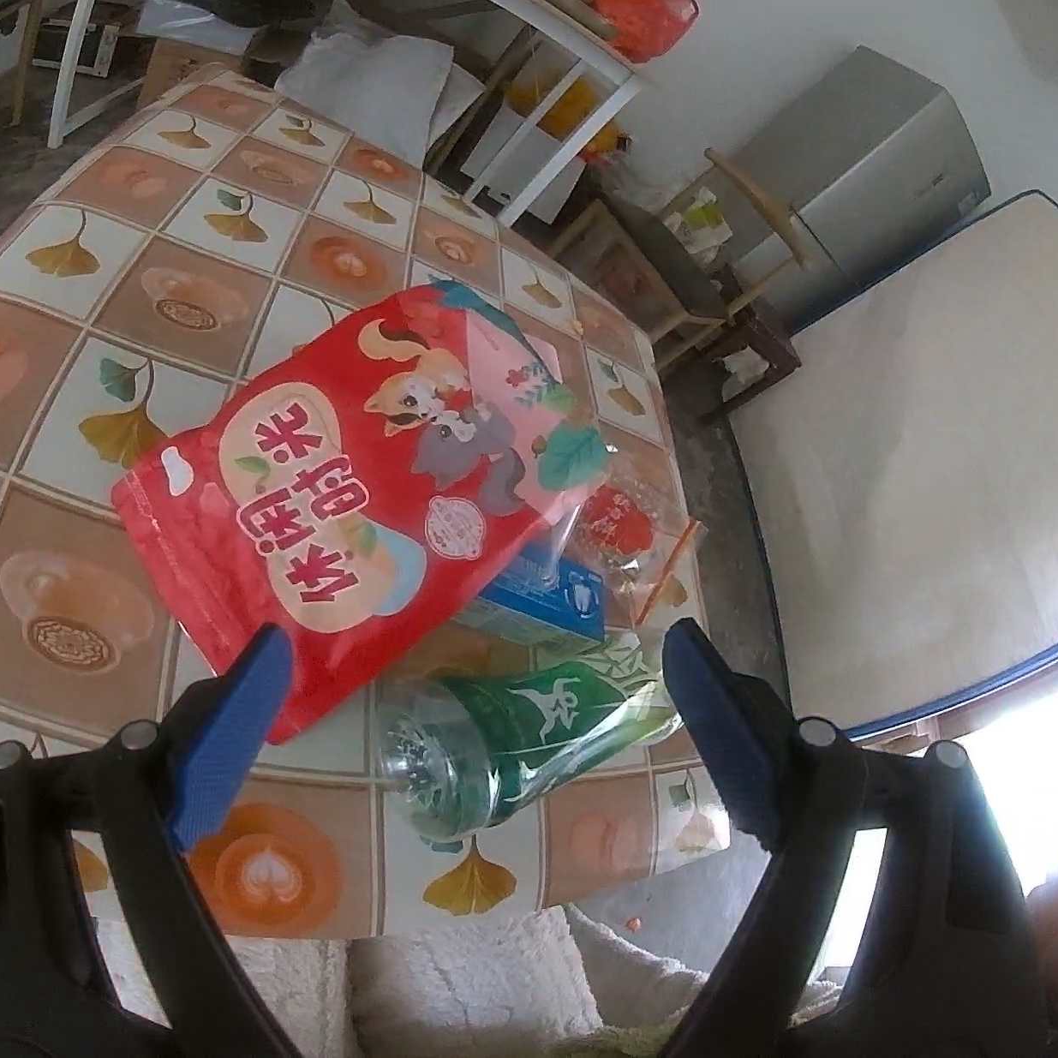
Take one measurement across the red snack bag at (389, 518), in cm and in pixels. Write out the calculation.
Real size ~ 13.3 cm
Endpoints: (276, 365), (457, 610)
Size in pixels = sqrt((457 - 276)**2 + (610 - 365)**2) = 305 px
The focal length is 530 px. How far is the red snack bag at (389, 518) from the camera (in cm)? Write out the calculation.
Distance = focal length * real size / size in pixels = 530 * 13.3 / 305 = 23.1 cm
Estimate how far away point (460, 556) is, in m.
0.220
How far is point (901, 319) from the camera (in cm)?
139.2
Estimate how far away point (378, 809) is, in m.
0.207
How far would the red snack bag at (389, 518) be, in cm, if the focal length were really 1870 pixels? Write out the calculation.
Distance = focal length * real size / size in pixels = 1870 * 13.3 / 305 = 81.5 cm
